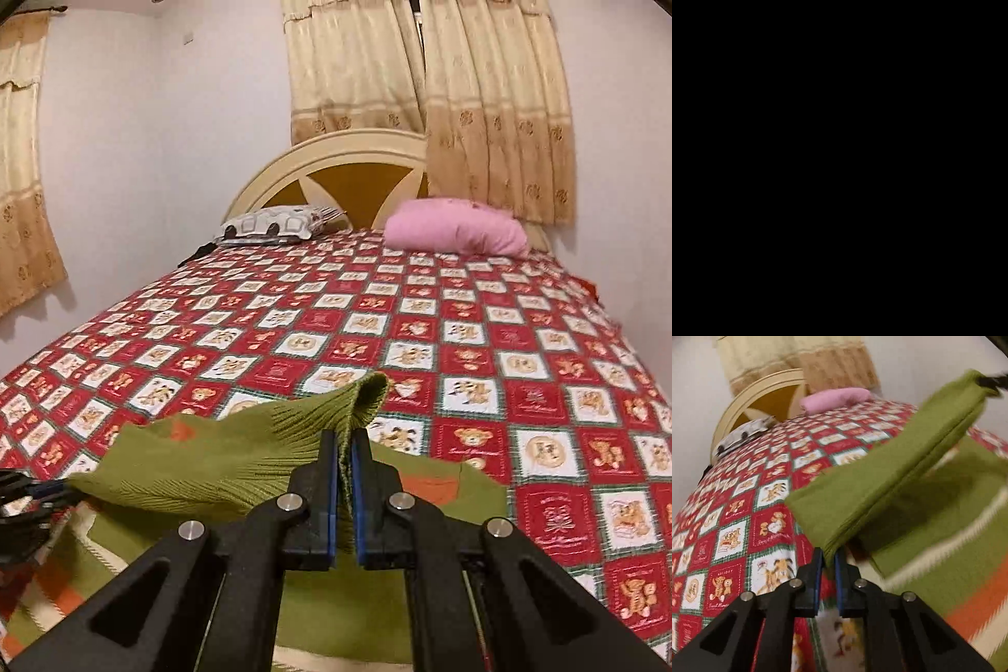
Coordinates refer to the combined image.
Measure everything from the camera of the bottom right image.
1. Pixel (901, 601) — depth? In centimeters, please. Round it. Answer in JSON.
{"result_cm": 6}
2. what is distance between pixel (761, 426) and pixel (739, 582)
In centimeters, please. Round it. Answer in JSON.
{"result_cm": 105}
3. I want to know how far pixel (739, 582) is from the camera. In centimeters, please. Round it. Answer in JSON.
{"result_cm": 14}
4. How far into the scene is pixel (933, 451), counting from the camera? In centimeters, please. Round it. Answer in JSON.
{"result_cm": 9}
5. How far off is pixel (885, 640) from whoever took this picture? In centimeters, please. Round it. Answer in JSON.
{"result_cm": 4}
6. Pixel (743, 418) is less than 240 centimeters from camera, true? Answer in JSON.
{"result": true}
